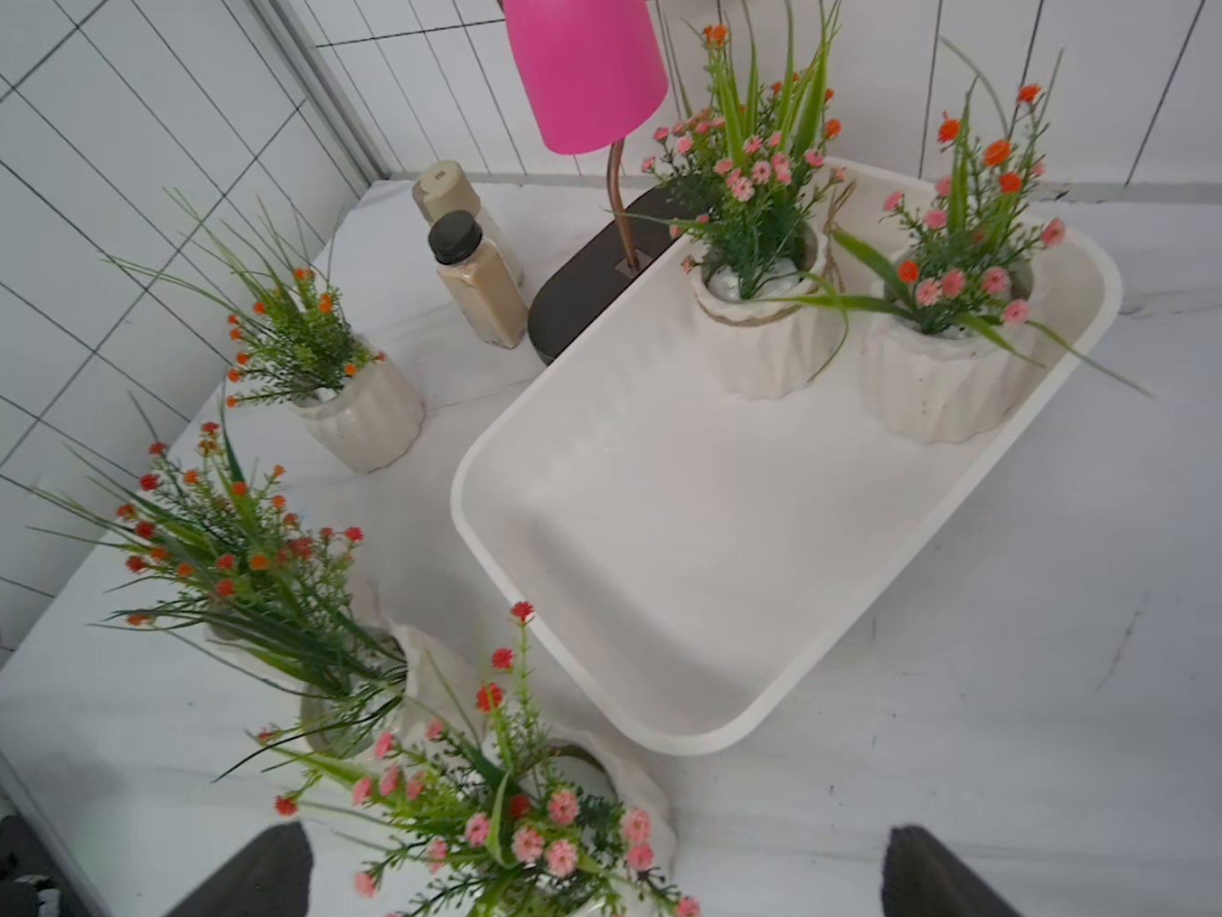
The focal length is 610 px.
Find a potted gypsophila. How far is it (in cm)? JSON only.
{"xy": [530, 827], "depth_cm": 20.9}
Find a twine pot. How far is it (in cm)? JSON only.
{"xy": [367, 420], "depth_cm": 50.1}
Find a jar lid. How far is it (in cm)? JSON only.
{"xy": [457, 235], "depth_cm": 48.1}
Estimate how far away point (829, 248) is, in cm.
37.9
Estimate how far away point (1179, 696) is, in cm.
28.4
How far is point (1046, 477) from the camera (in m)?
0.349
